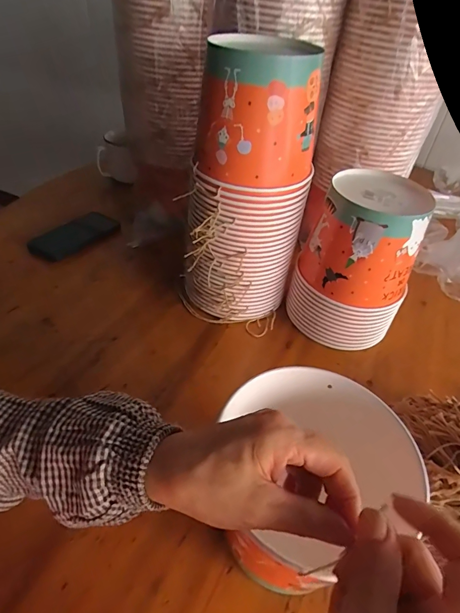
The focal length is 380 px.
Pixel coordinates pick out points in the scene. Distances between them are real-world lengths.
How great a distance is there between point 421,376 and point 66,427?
0.484 meters

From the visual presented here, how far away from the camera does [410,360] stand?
563 mm

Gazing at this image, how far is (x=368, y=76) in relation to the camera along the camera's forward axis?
0.518 metres

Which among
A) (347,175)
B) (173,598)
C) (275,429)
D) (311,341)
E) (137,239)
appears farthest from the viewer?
(137,239)

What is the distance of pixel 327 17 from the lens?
483mm

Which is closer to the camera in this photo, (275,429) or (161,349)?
(275,429)

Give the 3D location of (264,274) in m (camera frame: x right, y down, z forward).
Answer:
(0.049, -0.046, 0.548)

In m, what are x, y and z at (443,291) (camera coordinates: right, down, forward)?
(0.386, -0.027, 0.687)

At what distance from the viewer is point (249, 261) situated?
0.512 metres

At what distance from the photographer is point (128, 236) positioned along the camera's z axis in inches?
28.30

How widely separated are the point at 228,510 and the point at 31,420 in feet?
0.486

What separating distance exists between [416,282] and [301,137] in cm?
39.8

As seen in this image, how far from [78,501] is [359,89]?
23.05 inches

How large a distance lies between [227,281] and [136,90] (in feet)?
1.144

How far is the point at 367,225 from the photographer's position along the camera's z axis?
44.6cm

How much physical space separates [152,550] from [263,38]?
584 mm

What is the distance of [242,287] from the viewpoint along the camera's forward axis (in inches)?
21.26

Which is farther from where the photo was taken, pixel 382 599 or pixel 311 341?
pixel 311 341

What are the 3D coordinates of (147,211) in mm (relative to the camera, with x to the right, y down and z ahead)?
(-160, -183, 731)

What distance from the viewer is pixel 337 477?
0.213 m

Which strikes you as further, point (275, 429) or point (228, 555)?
point (228, 555)

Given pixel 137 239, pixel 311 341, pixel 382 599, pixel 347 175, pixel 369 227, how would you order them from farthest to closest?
pixel 137 239 > pixel 311 341 > pixel 347 175 > pixel 369 227 > pixel 382 599

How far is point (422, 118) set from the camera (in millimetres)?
543
